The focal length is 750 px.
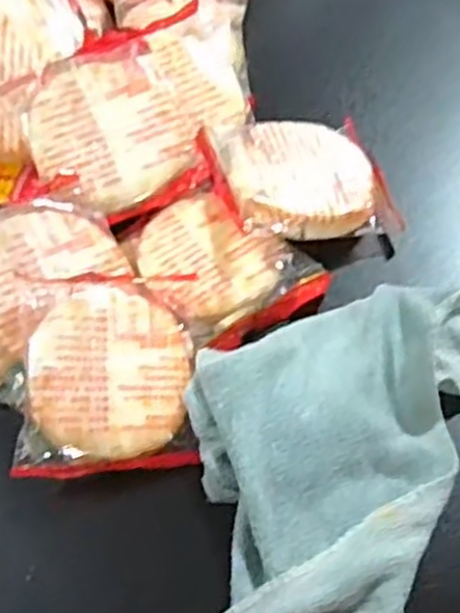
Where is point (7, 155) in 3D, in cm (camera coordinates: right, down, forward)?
(-12.2, -8.1, 44.4)

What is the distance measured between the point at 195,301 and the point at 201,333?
0.02 metres

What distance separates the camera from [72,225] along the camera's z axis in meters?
0.40

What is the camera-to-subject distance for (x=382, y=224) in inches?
16.79

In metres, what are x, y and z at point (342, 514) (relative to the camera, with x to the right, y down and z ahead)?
(0.052, 0.096, 0.330)

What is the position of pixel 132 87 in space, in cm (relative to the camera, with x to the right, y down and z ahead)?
(-5.1, -11.6, 43.4)

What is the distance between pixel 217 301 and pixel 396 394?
105 millimetres

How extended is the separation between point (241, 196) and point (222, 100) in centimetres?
8.7

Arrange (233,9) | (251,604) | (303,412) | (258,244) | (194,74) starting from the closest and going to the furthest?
(251,604), (303,412), (258,244), (194,74), (233,9)

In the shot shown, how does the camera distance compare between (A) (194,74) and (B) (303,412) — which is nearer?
(B) (303,412)

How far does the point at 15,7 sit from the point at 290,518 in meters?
0.34

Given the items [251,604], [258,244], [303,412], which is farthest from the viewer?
[258,244]

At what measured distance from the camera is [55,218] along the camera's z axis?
40.1cm

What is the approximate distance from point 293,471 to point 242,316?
3.75 inches

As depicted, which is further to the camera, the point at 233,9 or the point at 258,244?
the point at 233,9

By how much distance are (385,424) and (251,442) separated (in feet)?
0.23

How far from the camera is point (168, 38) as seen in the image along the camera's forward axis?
1.535 ft

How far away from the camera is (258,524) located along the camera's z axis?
0.32m

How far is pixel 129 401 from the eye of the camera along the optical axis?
35.7 cm

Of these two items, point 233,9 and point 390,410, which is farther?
point 233,9

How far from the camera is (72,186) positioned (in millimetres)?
420

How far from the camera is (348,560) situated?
30.7 cm

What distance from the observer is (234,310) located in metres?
0.39
